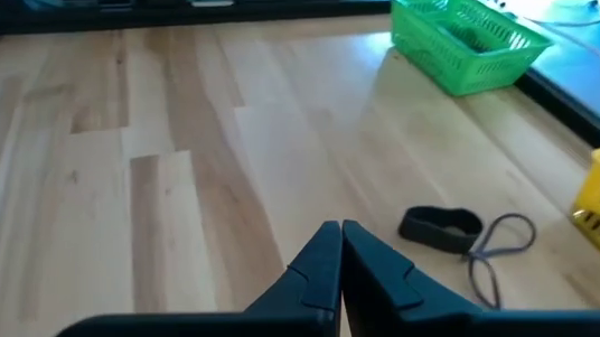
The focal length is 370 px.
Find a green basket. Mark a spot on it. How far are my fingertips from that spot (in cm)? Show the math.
Where the fingertips would meet: pixel (346, 236), depth: about 10.9 cm
Green basket: pixel (446, 49), depth: about 36.7 cm
Ahead = object depth - fingertip depth = 36.7 - 10.9 = 25.8 cm
Right of the fingertips: about 12.6 cm
Down from the fingertips: about -14.5 cm
Total distance = sqrt(ahead^2 + right^2 + down^2) = sqrt(25.8^2 + 12.6^2 + (-14.5)^2) = 32.2 cm
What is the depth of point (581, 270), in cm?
24.9
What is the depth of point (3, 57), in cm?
35.3
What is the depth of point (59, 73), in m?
0.345
